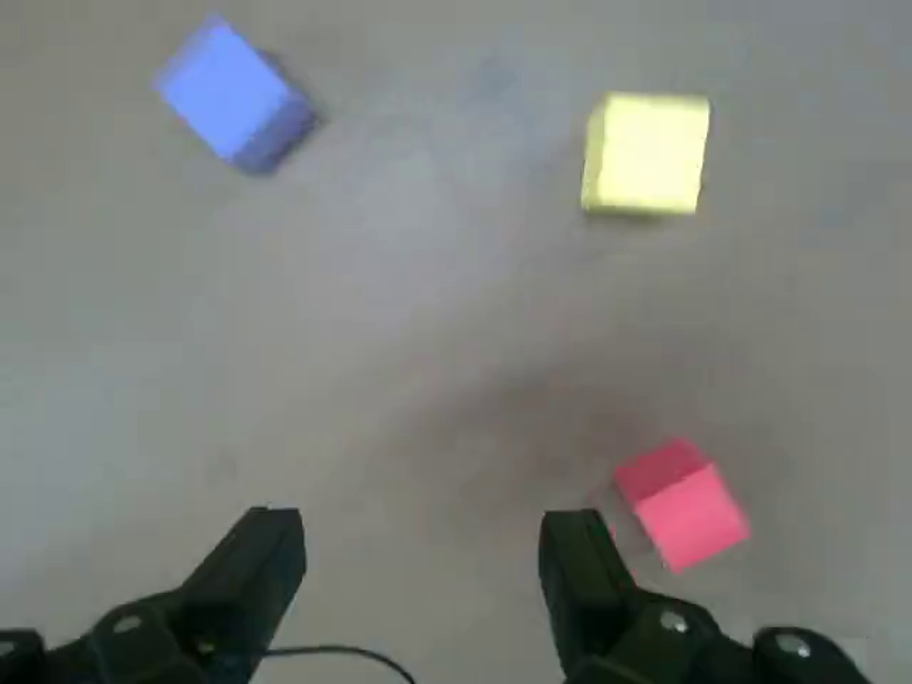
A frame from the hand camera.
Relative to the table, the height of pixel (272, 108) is 57 millimetres.
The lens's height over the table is 410 millimetres.
